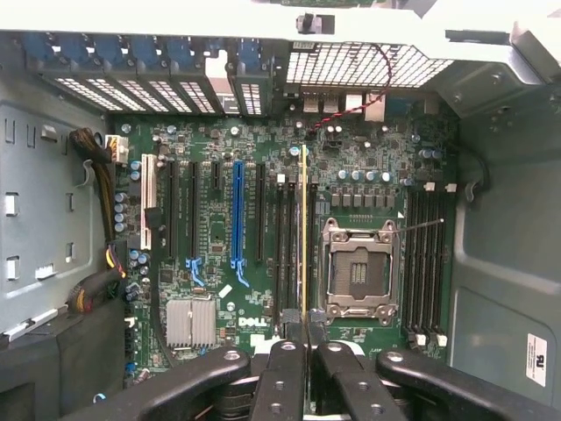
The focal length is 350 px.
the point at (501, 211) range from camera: 274 mm
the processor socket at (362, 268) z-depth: 330 mm
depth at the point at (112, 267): 276 mm
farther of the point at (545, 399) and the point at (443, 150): The point at (443, 150)
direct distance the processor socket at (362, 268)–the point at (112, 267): 220 mm
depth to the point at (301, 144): 325 mm
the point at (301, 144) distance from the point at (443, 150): 137 mm
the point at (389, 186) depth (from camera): 329 mm
